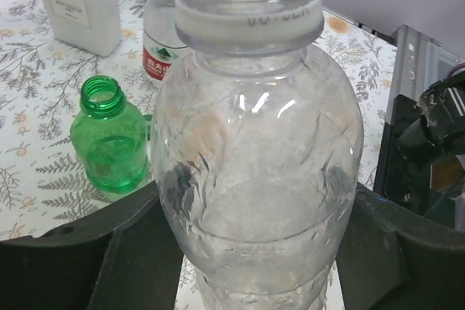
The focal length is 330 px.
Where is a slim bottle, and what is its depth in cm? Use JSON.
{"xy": [258, 132], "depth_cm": 6.8}
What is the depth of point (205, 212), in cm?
7.5
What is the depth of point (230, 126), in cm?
6.8
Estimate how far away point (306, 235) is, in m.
0.079
